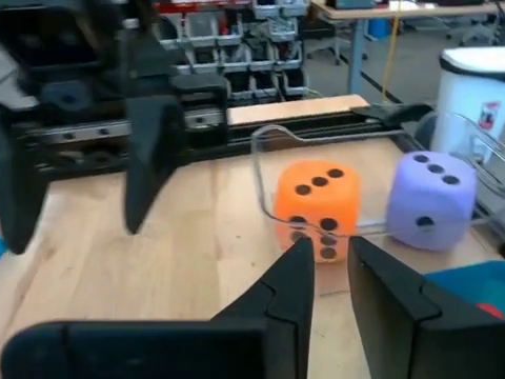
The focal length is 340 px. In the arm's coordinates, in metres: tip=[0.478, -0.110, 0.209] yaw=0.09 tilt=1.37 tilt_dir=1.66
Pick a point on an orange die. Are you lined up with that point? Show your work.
Orange die: pixel (317, 202)
Going straight down, the gripper lands: below the image
Offset right in the image ≈ 0.007 m
Offset up in the image ≈ 0.174 m
Image right, in the arm's axes = (cos(yaw), sin(yaw)) = (cos(0.09), sin(0.09)) = (0.996, 0.090)
Image up, in the arm's axes = (-sin(yaw), cos(yaw)) = (-0.090, 0.996)
Move = offset right × image right + offset up × image up = 0.007 × (0.996, 0.090) + 0.174 × (-0.090, 0.996) = (-0.009, 0.174) m
New position = tip + move = (0.478, -0.110) + (-0.009, 0.174) = (0.469, 0.064) m
Distance to move = √((-0.009)² + 0.174²) = 0.174 m
Lined up (within 0.02 m)? 0.174 ≥ 0.02, so no
